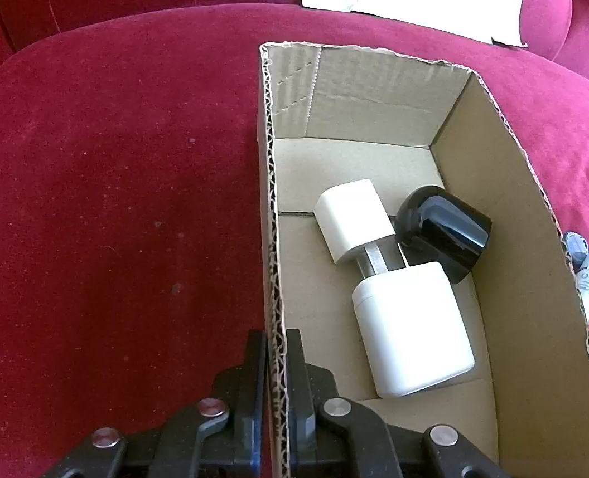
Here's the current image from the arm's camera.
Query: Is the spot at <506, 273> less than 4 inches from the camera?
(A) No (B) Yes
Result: A
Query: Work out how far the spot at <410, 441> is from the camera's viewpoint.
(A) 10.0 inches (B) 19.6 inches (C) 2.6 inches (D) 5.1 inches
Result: C
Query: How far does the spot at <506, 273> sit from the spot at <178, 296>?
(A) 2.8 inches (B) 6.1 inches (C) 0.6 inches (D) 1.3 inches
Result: B
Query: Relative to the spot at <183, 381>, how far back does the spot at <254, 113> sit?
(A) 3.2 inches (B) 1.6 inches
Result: A
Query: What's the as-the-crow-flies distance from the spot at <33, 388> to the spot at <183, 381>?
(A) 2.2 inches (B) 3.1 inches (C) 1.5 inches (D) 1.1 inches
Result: B
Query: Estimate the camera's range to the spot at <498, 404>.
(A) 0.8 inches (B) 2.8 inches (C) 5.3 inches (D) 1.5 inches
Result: C
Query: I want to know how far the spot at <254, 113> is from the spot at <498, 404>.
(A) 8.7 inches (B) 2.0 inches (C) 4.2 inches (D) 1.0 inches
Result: A
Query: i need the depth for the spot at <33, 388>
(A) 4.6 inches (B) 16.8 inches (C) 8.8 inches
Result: A
